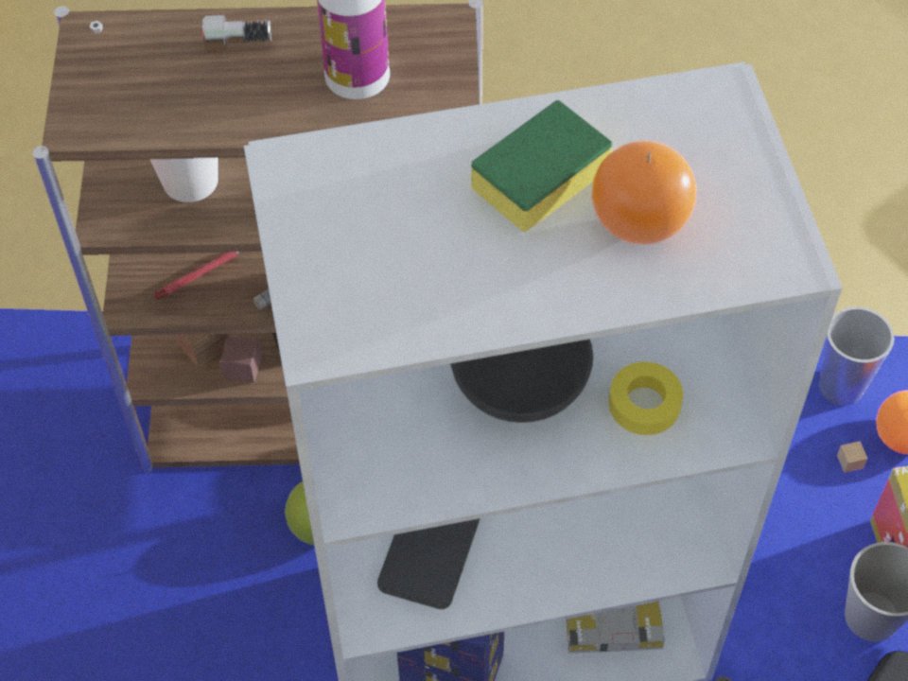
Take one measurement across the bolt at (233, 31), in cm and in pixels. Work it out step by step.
Physical size ~ 6.0 cm
Edges: (203, 34), (270, 28)
Size in pixels = sqrt((270 - 203)**2 + (34 - 28)**2) = 67 px
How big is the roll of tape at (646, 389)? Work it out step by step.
Physical size ~ 6.4 cm
Edges: (640, 434), (650, 362)
Size in pixels = sqrt((650 - 640)**2 + (434 - 362)**2) = 73 px
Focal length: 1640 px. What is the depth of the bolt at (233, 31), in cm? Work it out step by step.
Distance from the camera = focal length * physical size / size in pixels = 1640 * 6.0 / 67 = 146.9 cm
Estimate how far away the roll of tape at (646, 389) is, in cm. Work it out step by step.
Distance from the camera = focal length * physical size / size in pixels = 1640 * 6.4 / 73 = 143.8 cm
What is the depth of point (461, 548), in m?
1.558
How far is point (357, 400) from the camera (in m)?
1.377
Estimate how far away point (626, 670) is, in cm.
175.3
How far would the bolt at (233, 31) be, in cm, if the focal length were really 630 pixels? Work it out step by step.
Distance from the camera = focal length * physical size / size in pixels = 630 * 6.0 / 67 = 56.4 cm
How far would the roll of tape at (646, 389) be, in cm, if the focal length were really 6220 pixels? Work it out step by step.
Distance from the camera = focal length * physical size / size in pixels = 6220 * 6.4 / 73 = 545.3 cm
